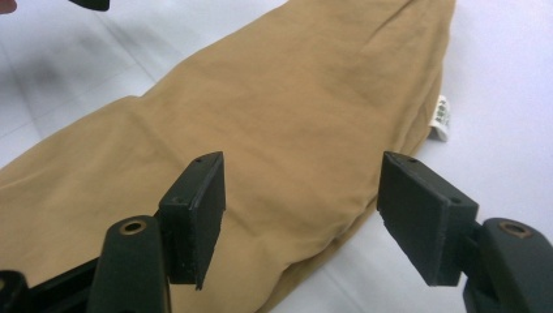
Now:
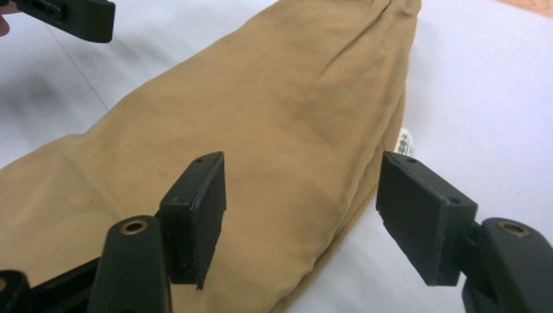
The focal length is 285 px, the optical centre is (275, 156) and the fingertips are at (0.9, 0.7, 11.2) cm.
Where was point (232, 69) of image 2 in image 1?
[281, 39]
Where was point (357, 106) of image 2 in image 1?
[400, 72]
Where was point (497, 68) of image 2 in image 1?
[529, 45]
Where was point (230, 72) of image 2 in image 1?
[279, 41]
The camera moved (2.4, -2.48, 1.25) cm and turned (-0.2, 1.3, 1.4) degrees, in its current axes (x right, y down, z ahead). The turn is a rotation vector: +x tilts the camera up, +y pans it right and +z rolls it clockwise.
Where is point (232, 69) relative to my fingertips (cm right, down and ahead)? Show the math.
In image 1: (281, 39)
Lens distortion: small
Corrected for the turn = (281, 39) rotated by (0.2, -1.3, -1.4) degrees = (272, 38)
Shift in x = 272 - 232 = 40 px
Pixels from centre = 272 - 275 = -3 px
Depth = (focal length * move right - pixels from centre * move ahead) / shift = (285 * 2.4 - (-3) * 1.25) / 40 = (684 - (-3.75)) / 40 = 687.75 / 40 = 17.2 cm
Right of the camera = (x - centre x) * depth / focal length = (232 - 275) * 17.2 / 285 = -2.6 cm
Down from the camera = (y - centre y) * depth / focal length = (69 - 156) * 17.2 / 285 = -5.3 cm
Offset = (right, down, depth) - fingertips = (-2.6, -5.3, 17.2) - (0.9, 0.7, 11.2) = (-3.5, -6.0, 6.0) cm
If I closed now, would that point be between the fingertips? no
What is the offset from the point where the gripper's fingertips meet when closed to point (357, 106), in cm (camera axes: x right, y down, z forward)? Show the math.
In image 1: (400, 72)
Lens distortion: small
Corrected for the turn = (400, 72) rotated by (0.2, -1.3, -1.4) degrees = (390, 69)
Shift in y = 69 - 106 = -37 px
Pixels from centre = 69 - 156 = -87 px
Depth = (focal length * move down - pixels from centre * move ahead) / shift = (285 * (-2.48) - (-87) * 1.25) / (-37) = (-706.8 - (-108.75)) / (-37) = -598.05 / (-37) = 16.2 cm
Right of the camera = (x - centre x) * depth / focal length = (357 - 275) * 16.2 / 285 = 4.7 cm
Down from the camera = (y - centre y) * depth / focal length = (106 - 156) * 16.2 / 285 = -2.8 cm
Offset = (right, down, depth) - fingertips = (4.7, -2.8, 16.2) - (0.9, 0.7, 11.2) = (3.8, -3.5, 5.0) cm
If I closed now, would that point be between the fingertips? no
